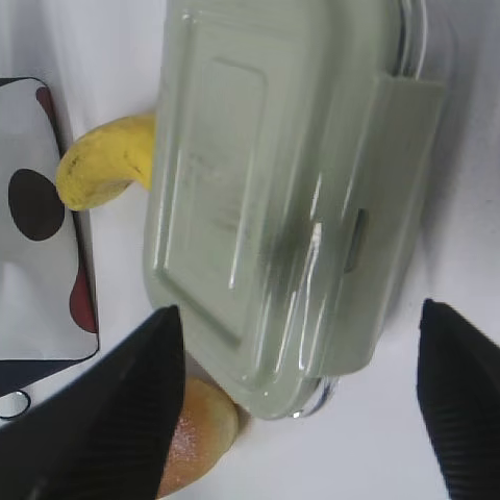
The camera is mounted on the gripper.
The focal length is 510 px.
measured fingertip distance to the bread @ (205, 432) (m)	0.153
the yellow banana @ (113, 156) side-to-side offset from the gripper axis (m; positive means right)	-0.096
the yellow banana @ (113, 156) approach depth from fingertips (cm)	16.8
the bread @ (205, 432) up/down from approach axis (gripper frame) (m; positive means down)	0.118
